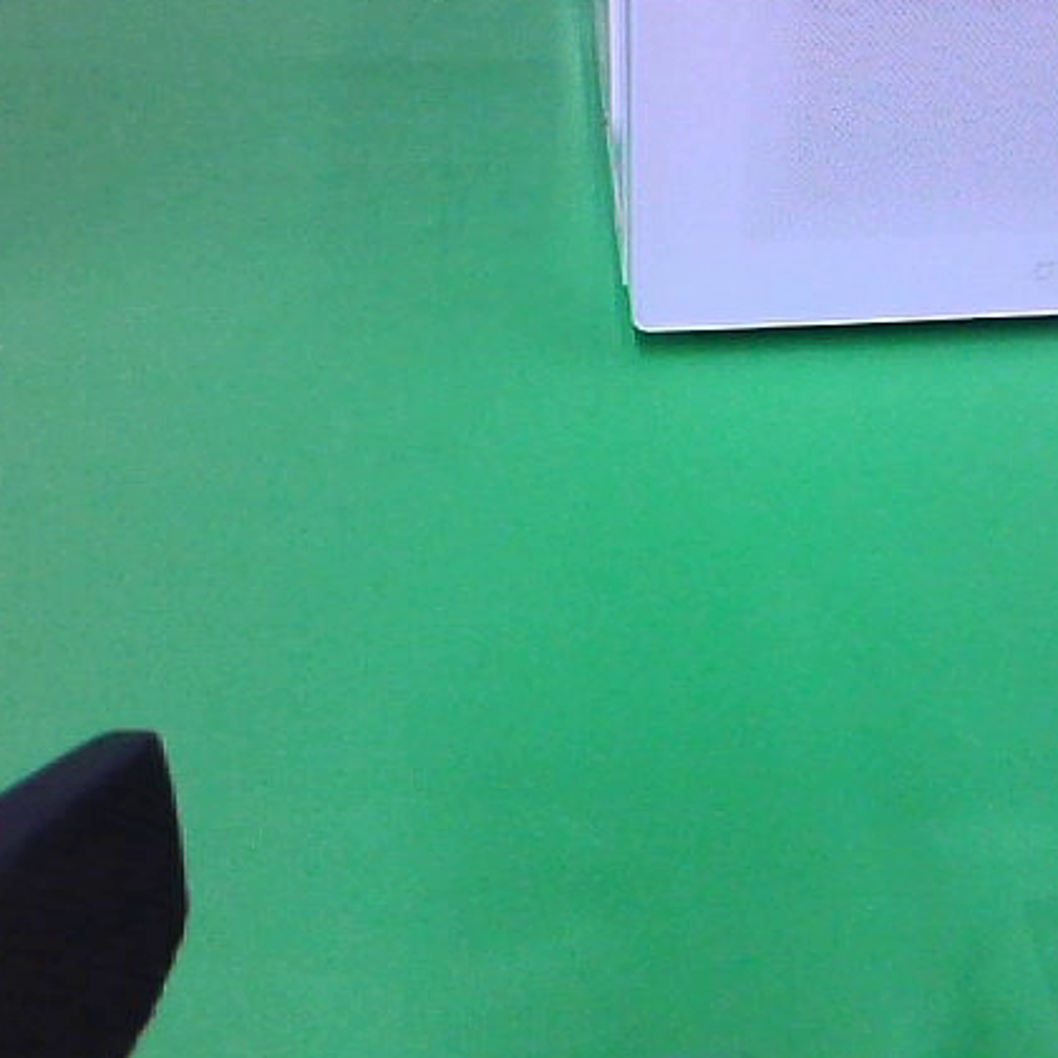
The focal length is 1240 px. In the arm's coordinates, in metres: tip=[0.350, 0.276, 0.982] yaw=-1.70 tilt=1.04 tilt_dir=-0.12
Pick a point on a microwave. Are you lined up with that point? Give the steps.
Microwave: at (1044, 132)
Where the gripper would land if lowered straight down: below the picture
Error right in the picture: about 0.141 m
Error up in the picture: about 0.365 m
Picture right, in the arm's axes = (cos(yaw), sin(yaw)) = (cos(-1.70), sin(-1.70)) = (-0.129, -0.992)
Picture up, in the arm's axes = (-sin(yaw), cos(yaw)) = (0.992, -0.129)
Move = error right * picture right + error up * picture up = 0.141 * (-0.129, -0.992) + 0.365 * (0.992, -0.129) = (0.344, -0.187) m
Goal = tip + move = (0.350, 0.276) + (0.344, -0.187) = (0.694, 0.089) m
Length of the move = sqrt(0.344^2 + (-0.187)^2) = 0.392 m
Lined up (within 0.02 m)? 0.392 >= 0.02, so no
